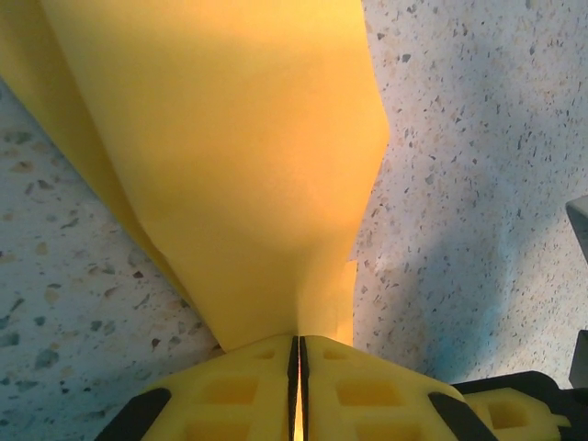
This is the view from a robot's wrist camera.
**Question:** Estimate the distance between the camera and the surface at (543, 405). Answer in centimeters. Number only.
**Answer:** 10.8

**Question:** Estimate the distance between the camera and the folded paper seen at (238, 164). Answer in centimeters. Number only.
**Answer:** 7.4

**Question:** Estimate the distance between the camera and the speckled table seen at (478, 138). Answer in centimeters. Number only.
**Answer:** 13.1

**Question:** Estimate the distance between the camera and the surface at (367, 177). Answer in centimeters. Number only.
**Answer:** 9.7

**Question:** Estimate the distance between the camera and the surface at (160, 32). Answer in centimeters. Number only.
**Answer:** 6.0

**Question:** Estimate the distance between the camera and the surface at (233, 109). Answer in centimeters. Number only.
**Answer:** 7.1

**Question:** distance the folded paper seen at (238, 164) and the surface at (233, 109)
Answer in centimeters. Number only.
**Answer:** 1.1

